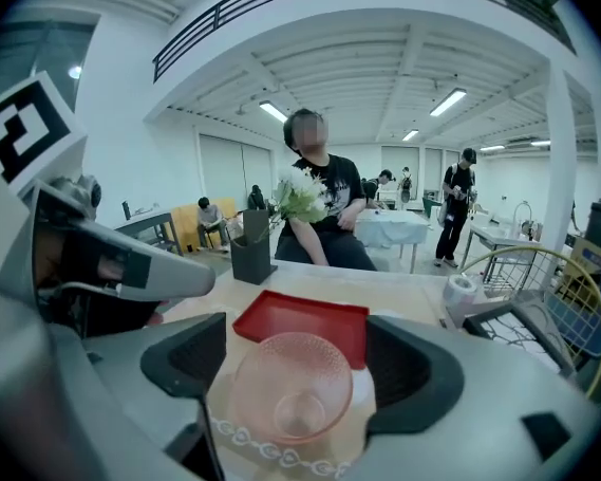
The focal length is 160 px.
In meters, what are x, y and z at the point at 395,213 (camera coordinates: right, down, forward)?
(1.239, -0.349, 1.893)

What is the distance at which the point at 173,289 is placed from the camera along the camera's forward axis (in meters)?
0.081

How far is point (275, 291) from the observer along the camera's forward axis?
323 mm

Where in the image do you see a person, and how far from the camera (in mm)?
(344, 184), 764 mm

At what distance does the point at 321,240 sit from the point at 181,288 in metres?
0.684

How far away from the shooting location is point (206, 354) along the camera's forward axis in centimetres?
5.9

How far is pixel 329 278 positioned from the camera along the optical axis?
1.163 feet

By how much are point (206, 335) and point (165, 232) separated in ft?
6.555

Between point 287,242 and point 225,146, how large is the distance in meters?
3.863

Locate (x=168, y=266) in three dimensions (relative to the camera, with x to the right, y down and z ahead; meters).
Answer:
(-0.078, 0.016, 0.078)

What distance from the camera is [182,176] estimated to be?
2.441 metres

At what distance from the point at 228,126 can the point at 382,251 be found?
4270 millimetres

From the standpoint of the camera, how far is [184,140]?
2.300 m

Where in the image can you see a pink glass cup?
[290, 387]

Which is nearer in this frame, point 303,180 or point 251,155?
point 303,180

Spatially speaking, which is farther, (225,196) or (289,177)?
(225,196)

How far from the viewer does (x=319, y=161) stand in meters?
0.724

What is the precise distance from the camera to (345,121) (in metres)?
3.512

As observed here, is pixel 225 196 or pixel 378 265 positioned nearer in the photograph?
pixel 378 265
